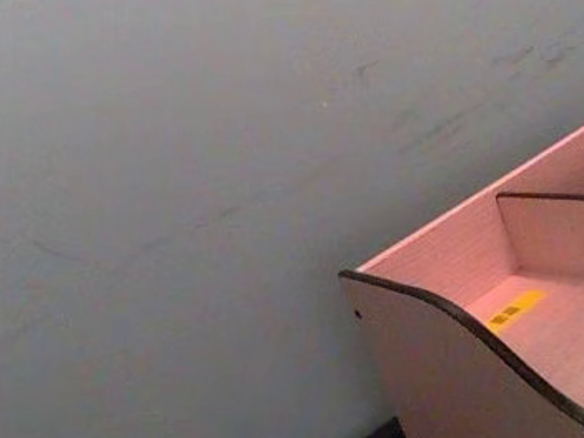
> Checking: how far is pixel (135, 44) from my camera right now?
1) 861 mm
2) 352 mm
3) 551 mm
2
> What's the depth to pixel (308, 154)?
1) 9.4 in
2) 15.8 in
2
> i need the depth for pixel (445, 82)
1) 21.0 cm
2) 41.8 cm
2
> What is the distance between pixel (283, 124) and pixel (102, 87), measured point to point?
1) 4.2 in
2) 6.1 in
1
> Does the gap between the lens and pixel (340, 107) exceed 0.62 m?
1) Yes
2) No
2
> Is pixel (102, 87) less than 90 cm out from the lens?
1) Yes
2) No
1
